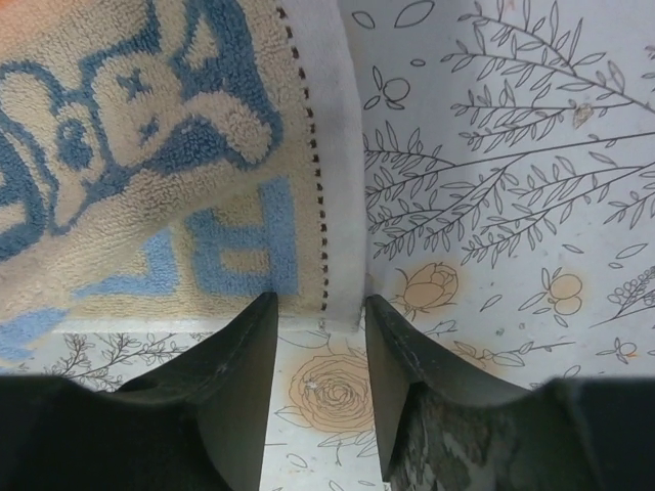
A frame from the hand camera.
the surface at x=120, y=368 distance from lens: 7 in
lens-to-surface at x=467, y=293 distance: 6 in
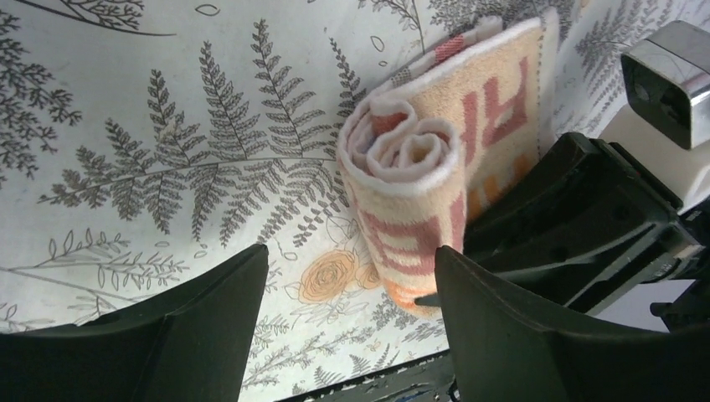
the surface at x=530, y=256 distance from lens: 7 in
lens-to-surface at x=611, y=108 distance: 12 in
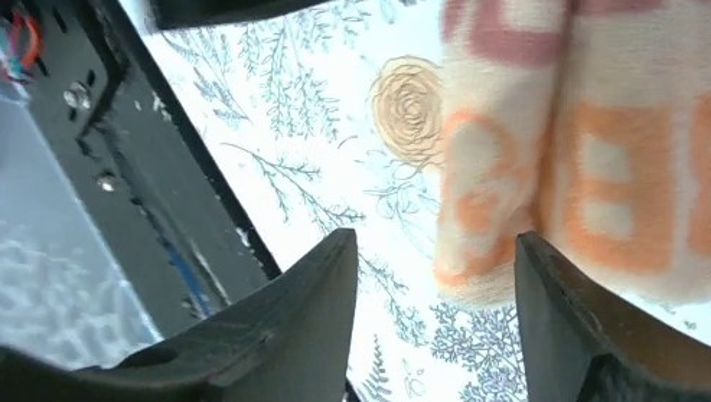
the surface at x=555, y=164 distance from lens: 6 in
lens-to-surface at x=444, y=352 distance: 10 in
